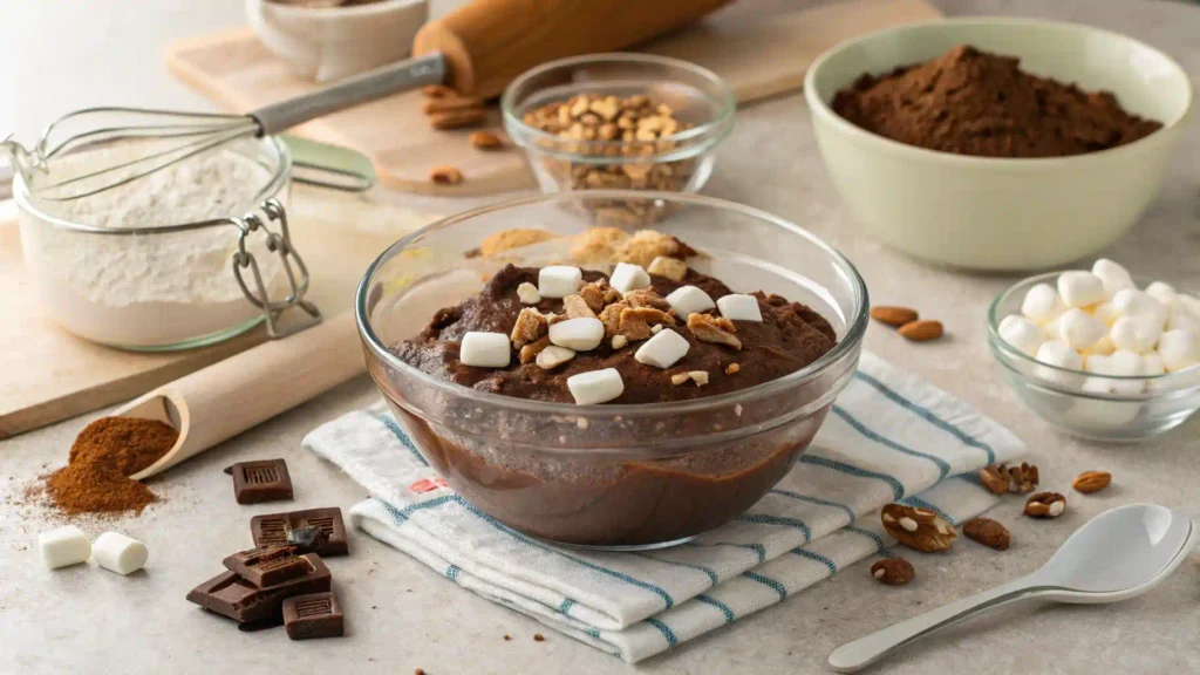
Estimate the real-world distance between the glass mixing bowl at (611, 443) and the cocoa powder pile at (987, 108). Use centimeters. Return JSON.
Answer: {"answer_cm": 33.9}
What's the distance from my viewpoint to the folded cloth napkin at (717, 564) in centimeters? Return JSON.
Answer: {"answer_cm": 76.7}
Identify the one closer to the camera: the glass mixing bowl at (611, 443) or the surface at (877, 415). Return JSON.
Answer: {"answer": "glass mixing bowl at (611, 443)"}
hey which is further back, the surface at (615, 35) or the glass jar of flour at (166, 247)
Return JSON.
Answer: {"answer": "surface at (615, 35)"}
